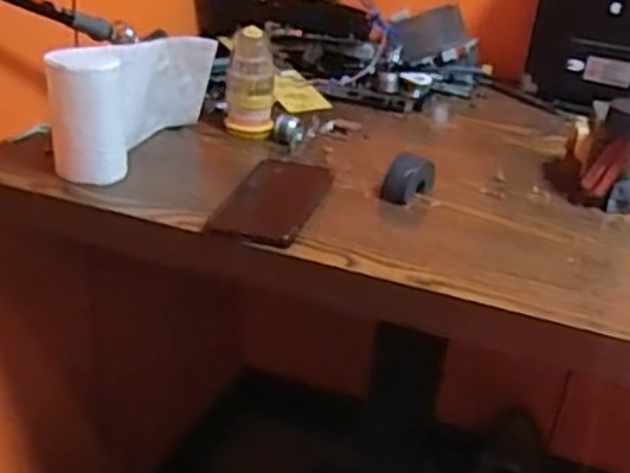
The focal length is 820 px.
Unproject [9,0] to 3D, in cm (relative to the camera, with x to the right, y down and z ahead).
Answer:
(-24.5, -18.7, 69.7)

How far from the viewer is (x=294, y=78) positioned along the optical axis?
101.8cm

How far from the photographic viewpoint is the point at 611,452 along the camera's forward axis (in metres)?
1.30

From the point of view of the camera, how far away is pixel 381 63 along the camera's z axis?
1.05 meters

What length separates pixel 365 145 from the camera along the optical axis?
0.86m

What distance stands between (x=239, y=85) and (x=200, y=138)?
0.219 ft

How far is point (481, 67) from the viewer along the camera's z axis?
1145 mm

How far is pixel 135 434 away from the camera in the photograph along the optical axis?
3.729ft

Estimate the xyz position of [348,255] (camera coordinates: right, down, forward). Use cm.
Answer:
(2.8, 1.6, 66.2)

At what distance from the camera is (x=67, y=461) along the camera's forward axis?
1054 millimetres

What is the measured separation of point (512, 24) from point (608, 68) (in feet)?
0.49

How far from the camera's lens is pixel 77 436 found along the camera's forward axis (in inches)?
41.56

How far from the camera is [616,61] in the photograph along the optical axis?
3.379 ft

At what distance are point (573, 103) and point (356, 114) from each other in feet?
0.94

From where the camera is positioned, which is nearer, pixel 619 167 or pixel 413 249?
pixel 413 249

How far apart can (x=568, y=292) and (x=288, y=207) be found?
0.25 metres

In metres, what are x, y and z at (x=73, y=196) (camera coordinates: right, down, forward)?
(-0.202, -0.031, 0.706)

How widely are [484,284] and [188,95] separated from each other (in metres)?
0.38

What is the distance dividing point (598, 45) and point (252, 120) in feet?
1.52
